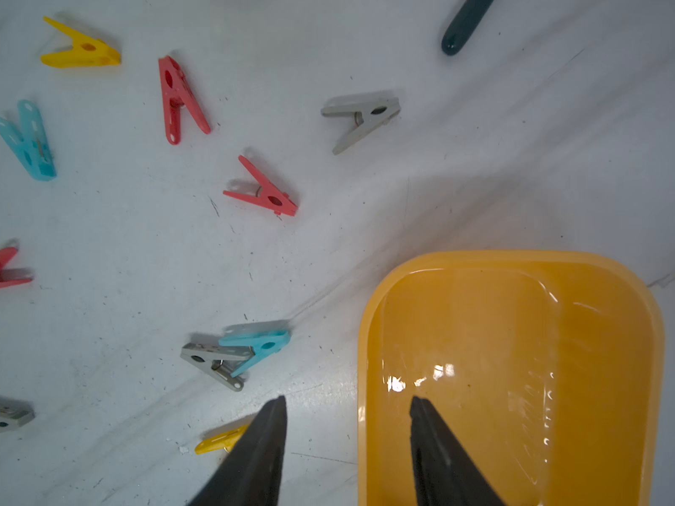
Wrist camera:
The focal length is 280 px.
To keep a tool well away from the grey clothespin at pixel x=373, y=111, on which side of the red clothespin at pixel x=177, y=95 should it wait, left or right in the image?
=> left
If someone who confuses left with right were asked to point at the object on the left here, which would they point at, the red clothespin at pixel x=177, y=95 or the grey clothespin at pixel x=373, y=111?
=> the grey clothespin
